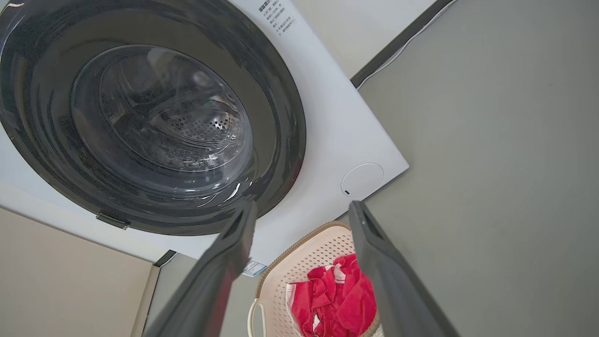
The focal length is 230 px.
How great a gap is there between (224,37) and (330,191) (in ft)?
1.195

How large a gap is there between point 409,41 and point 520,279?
0.806m

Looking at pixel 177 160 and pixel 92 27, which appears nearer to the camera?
pixel 92 27

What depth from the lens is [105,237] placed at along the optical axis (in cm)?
119.9

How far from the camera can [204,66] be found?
31.9 centimetres

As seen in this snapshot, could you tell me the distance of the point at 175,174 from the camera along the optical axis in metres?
0.490

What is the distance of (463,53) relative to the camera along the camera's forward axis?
1.963ft

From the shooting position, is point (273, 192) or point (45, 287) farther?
point (45, 287)

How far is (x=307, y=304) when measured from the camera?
0.516 metres

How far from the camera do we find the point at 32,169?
15.63 inches

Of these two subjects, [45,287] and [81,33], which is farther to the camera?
[45,287]

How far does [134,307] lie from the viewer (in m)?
1.191

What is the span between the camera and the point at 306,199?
55.3cm

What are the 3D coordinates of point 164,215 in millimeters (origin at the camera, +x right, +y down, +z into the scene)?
(-289, 57, 506)

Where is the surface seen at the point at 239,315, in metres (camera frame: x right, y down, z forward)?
(-0.186, 0.398, 0.738)

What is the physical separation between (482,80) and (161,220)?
779 mm

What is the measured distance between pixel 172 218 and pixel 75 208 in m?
0.192

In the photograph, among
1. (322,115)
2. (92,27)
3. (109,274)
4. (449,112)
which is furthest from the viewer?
(109,274)

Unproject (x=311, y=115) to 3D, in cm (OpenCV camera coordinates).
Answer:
(2.2, -13.0, 41.3)

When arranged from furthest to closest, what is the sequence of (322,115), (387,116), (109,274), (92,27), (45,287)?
(109,274) → (45,287) → (387,116) → (322,115) → (92,27)

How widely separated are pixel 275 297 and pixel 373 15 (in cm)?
87.5

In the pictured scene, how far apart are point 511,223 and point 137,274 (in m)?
1.582

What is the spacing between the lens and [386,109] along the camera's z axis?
71.4 cm
